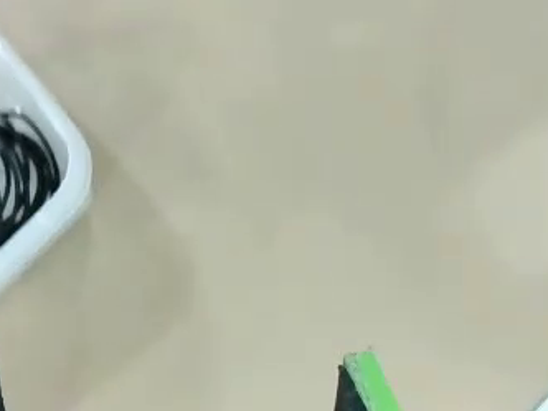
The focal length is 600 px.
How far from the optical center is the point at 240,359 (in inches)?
17.61

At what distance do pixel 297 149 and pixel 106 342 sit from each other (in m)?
0.213

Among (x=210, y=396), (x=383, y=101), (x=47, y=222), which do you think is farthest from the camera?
(x=383, y=101)

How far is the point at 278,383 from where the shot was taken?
44.6cm

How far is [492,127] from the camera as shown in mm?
488

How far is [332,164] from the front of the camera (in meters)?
0.474

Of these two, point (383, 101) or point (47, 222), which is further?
point (383, 101)

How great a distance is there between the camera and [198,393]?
1.447ft

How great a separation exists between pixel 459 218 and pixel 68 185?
0.998 ft

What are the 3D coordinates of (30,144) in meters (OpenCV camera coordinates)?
(-0.185, -0.048, 0.431)

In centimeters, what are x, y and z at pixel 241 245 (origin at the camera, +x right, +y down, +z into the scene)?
(-2.4, 3.0, 46.0)

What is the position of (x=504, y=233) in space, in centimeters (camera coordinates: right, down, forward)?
(19.3, 2.2, 47.5)

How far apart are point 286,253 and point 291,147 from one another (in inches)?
3.28

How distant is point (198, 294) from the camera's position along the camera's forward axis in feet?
1.485

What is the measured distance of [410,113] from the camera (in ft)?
1.591

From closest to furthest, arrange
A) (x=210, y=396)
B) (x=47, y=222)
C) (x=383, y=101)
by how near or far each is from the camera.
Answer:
1. (x=47, y=222)
2. (x=210, y=396)
3. (x=383, y=101)

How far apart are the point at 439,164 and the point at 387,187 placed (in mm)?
50

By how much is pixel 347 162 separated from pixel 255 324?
146mm

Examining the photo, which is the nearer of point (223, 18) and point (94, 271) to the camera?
point (94, 271)

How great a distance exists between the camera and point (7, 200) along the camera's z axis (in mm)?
406

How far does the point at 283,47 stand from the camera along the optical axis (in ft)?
1.596

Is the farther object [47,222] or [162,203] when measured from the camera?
[162,203]

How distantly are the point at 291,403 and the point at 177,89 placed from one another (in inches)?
10.41
